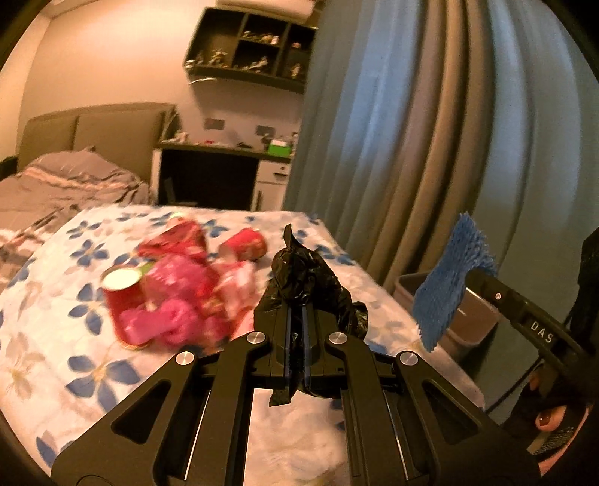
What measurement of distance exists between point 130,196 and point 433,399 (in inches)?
58.60

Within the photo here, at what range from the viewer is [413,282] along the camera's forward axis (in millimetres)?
487

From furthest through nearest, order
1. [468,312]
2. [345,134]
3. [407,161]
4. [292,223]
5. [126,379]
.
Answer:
[345,134]
[292,223]
[407,161]
[468,312]
[126,379]

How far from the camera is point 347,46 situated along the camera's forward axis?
0.86 metres

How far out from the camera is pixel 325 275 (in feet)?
0.38

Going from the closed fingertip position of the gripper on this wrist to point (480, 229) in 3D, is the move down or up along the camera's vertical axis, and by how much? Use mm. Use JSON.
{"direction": "up", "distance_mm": 57}

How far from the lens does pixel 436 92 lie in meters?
0.46

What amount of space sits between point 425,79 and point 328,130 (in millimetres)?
598

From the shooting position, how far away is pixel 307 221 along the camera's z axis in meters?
0.74

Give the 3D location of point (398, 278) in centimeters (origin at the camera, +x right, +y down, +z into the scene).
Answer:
(21.7, 8.6, 44.9)

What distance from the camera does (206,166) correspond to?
151.4 cm

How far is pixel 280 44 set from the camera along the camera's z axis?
1323 millimetres

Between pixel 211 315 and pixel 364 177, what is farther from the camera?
pixel 364 177

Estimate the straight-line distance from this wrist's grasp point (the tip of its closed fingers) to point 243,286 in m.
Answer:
0.14

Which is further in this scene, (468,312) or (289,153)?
(289,153)

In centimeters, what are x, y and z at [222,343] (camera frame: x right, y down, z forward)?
(-9.5, 13.5, 26.1)

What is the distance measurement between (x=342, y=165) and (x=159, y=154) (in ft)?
3.69

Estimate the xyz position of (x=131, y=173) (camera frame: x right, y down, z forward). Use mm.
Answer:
(-1184, -463, 1272)

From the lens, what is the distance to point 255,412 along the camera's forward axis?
0.18m

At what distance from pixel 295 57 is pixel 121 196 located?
167.3 cm

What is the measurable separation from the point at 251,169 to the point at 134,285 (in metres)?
1.40

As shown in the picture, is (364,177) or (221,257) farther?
(364,177)

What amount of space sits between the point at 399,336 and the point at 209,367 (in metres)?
0.35

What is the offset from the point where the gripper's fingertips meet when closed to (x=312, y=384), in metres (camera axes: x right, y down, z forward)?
(0.006, 0.015, -0.065)

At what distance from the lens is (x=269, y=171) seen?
4.844ft

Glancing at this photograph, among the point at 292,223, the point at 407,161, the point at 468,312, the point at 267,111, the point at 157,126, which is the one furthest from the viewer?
the point at 267,111

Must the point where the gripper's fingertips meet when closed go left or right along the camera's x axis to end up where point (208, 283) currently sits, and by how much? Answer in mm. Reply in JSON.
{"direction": "left", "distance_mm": 107}
